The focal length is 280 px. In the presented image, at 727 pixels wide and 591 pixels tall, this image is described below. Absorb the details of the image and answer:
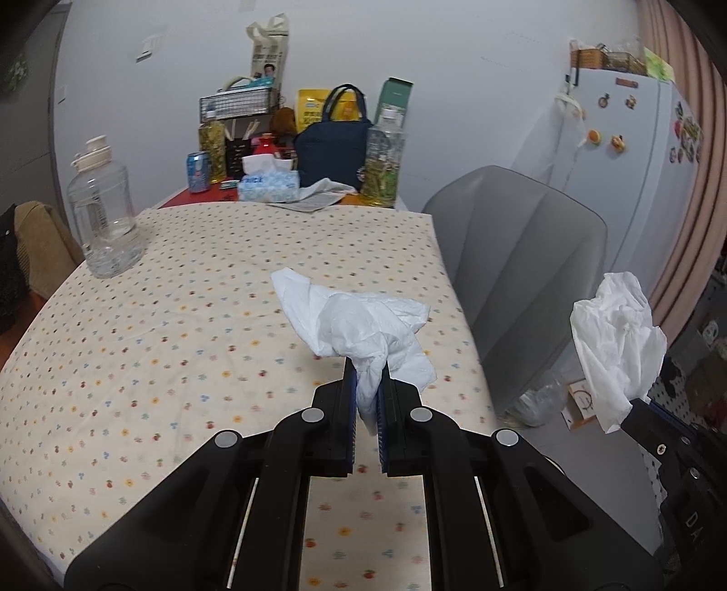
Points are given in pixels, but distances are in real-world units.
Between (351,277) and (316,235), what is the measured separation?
0.139m

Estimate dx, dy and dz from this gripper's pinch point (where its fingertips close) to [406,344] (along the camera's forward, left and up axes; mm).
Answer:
(4, -22, 9)

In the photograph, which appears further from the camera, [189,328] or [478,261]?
[478,261]

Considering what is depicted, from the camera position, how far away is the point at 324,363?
263 mm

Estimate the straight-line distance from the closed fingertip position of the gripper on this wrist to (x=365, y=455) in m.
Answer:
0.112

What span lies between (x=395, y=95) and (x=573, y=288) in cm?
78.7

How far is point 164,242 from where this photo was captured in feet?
1.365

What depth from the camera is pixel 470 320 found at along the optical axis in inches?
26.77

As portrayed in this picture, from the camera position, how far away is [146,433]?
0.164 m

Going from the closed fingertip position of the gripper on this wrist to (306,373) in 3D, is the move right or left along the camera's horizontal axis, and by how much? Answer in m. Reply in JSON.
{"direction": "left", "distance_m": 0.053}

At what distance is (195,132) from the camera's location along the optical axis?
81.2 centimetres

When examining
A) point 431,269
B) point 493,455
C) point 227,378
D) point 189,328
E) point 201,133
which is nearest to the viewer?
point 493,455

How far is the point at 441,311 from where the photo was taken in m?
0.348

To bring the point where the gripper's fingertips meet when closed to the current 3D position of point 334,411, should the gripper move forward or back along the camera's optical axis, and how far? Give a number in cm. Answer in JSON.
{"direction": "back", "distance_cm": 4.6}

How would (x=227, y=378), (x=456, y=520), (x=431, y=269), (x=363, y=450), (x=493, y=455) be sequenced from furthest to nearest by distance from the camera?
(x=431, y=269) → (x=227, y=378) → (x=363, y=450) → (x=493, y=455) → (x=456, y=520)

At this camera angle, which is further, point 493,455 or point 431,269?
point 431,269

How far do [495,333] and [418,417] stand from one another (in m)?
0.608

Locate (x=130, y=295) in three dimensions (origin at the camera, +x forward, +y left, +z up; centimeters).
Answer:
(29.6, 33.2, -0.6)

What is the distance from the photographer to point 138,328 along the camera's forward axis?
254 millimetres

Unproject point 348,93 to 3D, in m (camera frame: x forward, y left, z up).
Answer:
(0.665, 0.043, 0.572)

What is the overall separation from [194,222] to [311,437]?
56.6cm

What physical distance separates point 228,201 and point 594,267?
0.806m

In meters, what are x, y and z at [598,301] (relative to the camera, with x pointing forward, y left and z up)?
(0.131, -0.149, -0.007)

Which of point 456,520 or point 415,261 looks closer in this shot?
point 456,520

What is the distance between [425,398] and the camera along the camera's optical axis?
241 millimetres

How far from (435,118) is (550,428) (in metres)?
1.364

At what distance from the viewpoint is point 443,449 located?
0.206 ft
